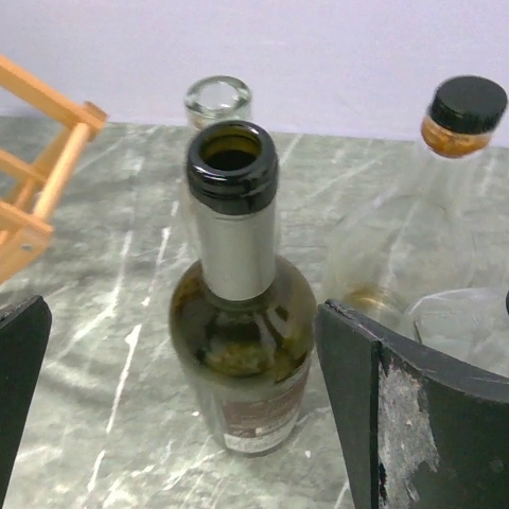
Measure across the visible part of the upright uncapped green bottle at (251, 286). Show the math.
True span ≈ 6.3 cm
Edges: (179, 283), (311, 290)
Span in pixels = √((311 - 179)² + (290 - 283)²) = 132 px
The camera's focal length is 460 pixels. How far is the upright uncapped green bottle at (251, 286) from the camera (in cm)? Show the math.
Depth = focal length × true span / span in pixels = 460 × 6.3 / 132 = 22.0 cm
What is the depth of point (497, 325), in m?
0.170
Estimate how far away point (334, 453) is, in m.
0.352
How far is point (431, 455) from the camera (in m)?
0.074
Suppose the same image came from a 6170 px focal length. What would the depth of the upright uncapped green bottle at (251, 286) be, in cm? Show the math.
Depth = focal length × true span / span in pixels = 6170 × 6.3 / 132 = 294.5 cm
